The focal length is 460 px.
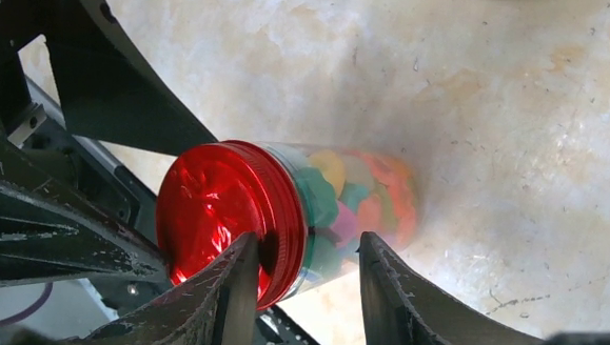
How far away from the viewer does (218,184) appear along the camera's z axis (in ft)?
0.522

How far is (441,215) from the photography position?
239mm

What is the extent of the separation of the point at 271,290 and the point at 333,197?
0.045m

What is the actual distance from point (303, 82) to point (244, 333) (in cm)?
20.4

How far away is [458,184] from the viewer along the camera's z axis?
23.3cm

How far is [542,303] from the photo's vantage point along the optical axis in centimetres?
21.1

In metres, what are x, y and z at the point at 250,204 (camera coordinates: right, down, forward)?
(-0.018, 0.011, 0.152)

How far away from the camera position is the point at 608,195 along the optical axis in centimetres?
19.4

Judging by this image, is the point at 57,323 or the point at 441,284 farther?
the point at 57,323

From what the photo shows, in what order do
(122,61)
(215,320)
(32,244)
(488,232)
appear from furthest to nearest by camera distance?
(488,232)
(122,61)
(32,244)
(215,320)

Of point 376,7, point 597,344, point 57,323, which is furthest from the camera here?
point 57,323

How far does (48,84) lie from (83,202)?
0.394 meters

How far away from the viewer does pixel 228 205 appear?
0.514ft

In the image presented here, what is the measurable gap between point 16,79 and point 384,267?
187mm

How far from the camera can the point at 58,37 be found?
19.5cm

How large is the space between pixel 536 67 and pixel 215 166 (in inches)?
6.15

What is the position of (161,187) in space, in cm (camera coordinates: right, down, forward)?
(-5.4, 0.6, 17.6)

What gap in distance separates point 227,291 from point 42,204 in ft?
0.269

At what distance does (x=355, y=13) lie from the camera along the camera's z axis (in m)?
0.267

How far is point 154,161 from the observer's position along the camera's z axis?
38.1cm

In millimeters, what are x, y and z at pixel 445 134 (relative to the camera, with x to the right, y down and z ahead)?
(74, -20, 237)

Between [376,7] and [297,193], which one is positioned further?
[376,7]
